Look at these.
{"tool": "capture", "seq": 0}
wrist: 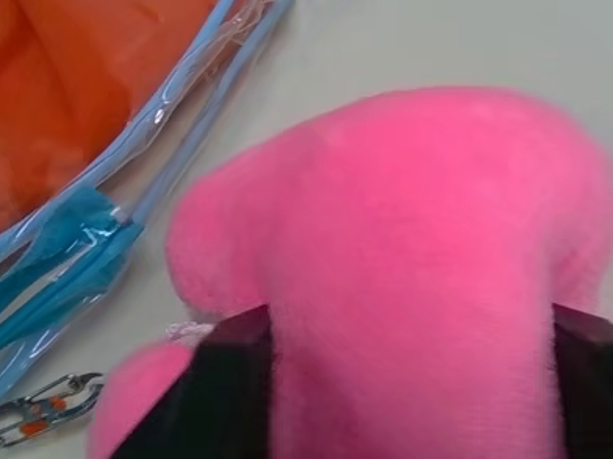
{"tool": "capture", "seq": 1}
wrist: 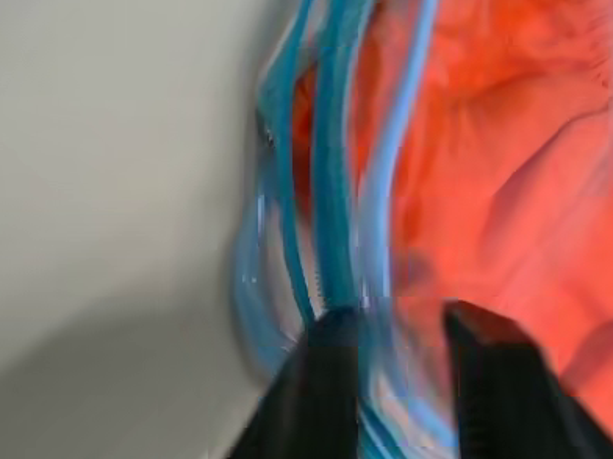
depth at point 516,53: 157 mm
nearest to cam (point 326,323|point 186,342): point 326,323
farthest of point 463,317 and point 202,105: point 202,105
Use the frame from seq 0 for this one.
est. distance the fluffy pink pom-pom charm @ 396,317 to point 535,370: 19 mm
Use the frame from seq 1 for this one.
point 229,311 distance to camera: 124 mm
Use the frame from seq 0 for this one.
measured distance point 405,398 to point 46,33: 168 mm
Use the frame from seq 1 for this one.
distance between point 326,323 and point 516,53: 105 mm
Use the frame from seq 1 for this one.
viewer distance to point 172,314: 118 mm
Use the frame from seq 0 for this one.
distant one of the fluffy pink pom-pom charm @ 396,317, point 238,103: point 238,103
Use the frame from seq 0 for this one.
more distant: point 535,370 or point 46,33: point 46,33
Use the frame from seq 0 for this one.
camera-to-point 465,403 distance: 72 mm
